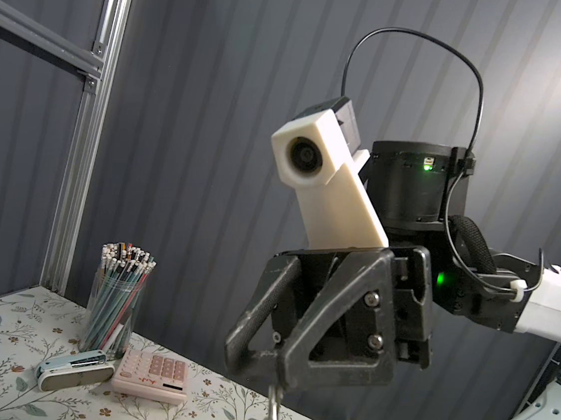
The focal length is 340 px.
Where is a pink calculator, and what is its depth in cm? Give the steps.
Location: (150, 375)
Edges: (117, 368), (185, 383)
Apparent size = √((185 − 117)² + (383 − 368)²) = 70 px
Real size ≈ 11.5 cm
Distance from the camera = focal length × real size ÷ apparent size = 340 × 11.5 ÷ 70 = 55.9 cm
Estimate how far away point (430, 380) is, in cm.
67.4
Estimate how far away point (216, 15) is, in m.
0.64
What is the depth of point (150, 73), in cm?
67.6
